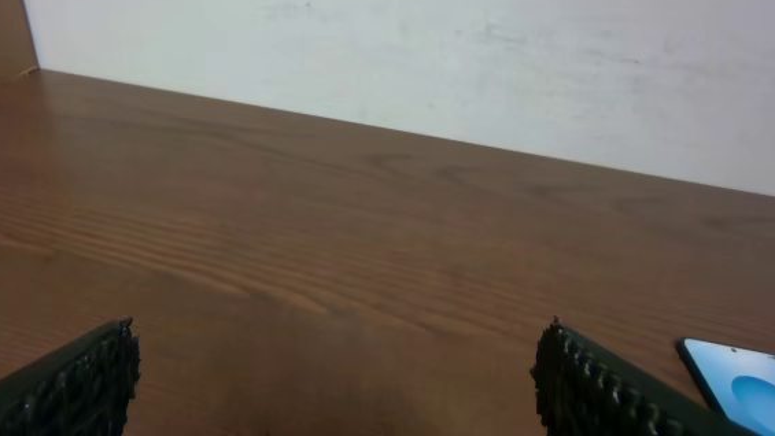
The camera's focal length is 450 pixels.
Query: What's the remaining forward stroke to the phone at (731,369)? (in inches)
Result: 6.0 inches.
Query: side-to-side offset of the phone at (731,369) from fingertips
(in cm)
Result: 27.3 centimeters right.
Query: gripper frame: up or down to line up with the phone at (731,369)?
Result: Down.
